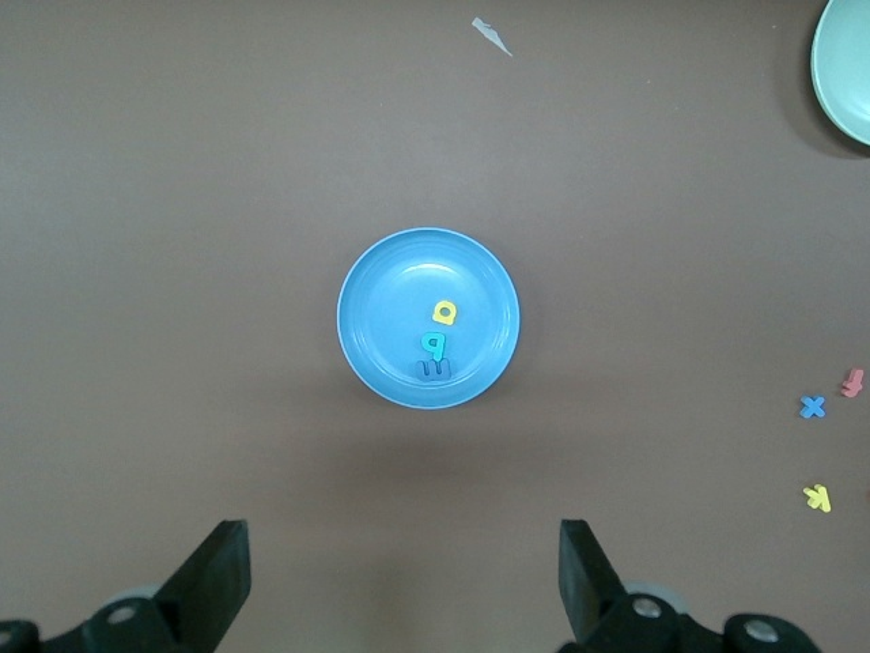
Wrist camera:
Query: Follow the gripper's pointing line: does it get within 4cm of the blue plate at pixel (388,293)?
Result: no
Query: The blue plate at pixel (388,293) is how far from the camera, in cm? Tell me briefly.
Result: Roughly 58.1cm.
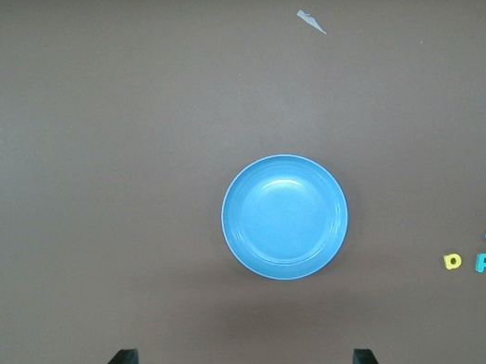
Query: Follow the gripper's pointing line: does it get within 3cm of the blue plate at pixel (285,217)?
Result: no
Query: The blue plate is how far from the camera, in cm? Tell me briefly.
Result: Roughly 58.4cm.
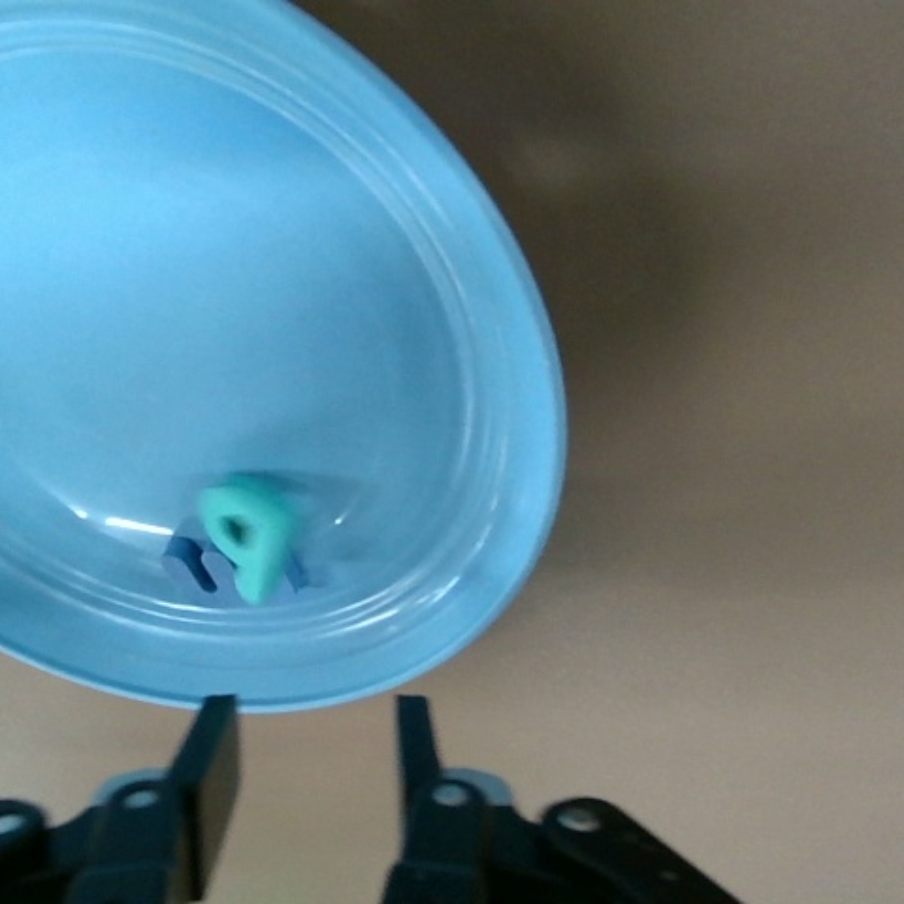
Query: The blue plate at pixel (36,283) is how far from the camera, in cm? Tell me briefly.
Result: Roughly 16.1cm.
